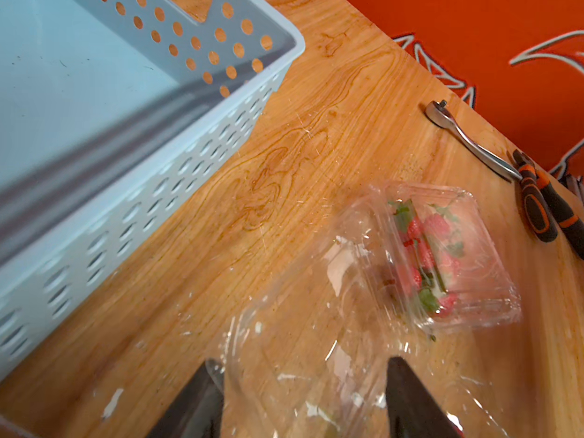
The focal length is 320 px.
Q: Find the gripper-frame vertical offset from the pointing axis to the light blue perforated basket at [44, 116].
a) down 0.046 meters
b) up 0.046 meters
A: b
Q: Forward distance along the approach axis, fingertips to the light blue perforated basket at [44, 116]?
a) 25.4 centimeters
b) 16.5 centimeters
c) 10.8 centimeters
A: c
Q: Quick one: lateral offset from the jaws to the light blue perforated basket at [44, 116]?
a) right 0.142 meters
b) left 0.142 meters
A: b
